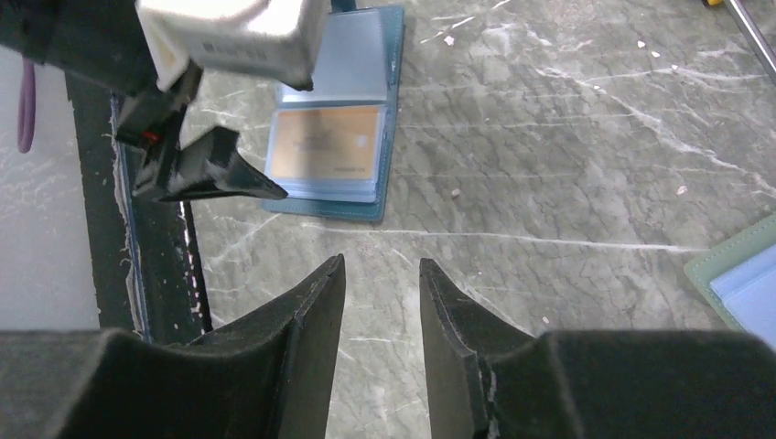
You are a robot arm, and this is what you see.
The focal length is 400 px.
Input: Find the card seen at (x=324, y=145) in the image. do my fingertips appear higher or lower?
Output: In the image, the fingertips appear lower than the card seen at (x=324, y=145).
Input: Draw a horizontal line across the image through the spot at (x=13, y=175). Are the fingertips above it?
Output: No.
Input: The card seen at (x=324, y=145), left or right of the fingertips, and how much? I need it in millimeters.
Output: 47 mm left or so.
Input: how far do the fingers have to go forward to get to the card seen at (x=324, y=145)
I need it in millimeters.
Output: Approx. 148 mm.
